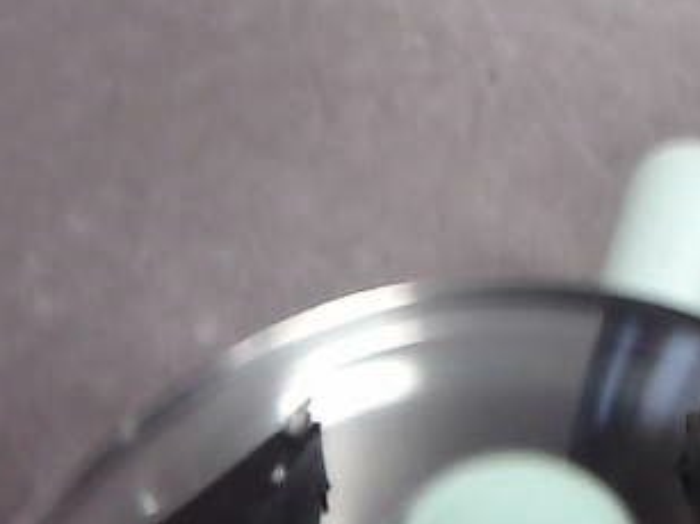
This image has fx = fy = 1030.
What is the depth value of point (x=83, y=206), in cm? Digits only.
44.4
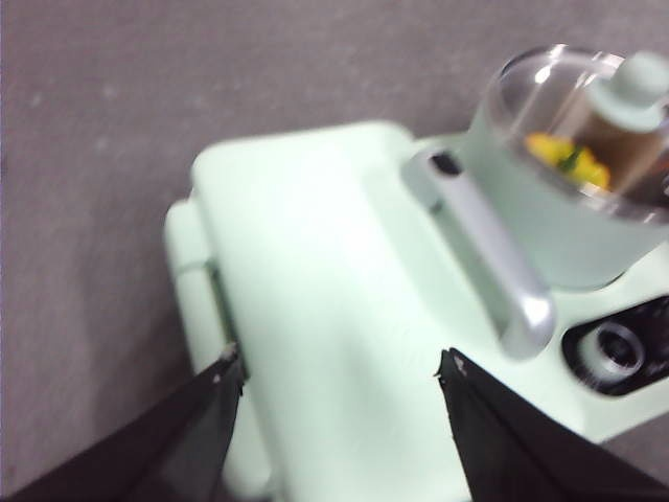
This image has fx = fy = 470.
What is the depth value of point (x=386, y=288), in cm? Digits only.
27.6
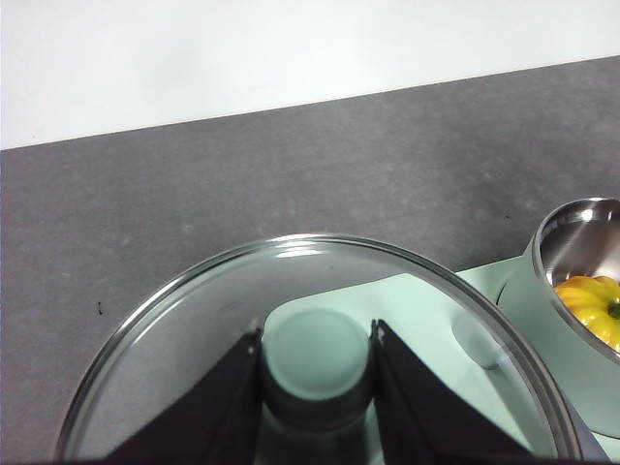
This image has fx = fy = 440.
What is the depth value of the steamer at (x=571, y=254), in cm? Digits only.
35.8
